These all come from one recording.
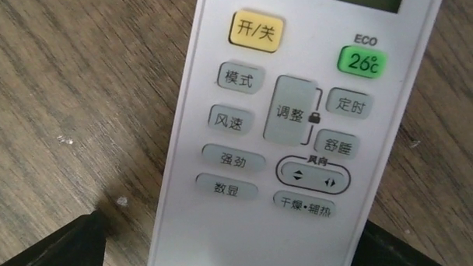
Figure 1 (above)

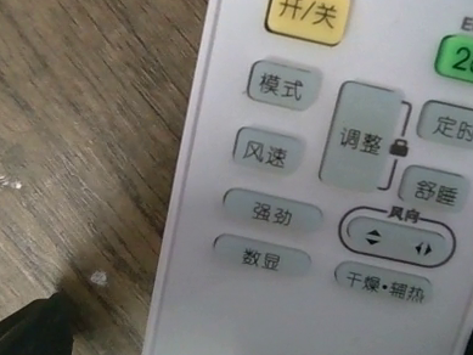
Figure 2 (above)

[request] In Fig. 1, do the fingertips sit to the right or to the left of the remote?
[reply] Left.
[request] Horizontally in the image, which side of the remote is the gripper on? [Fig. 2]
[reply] Left.
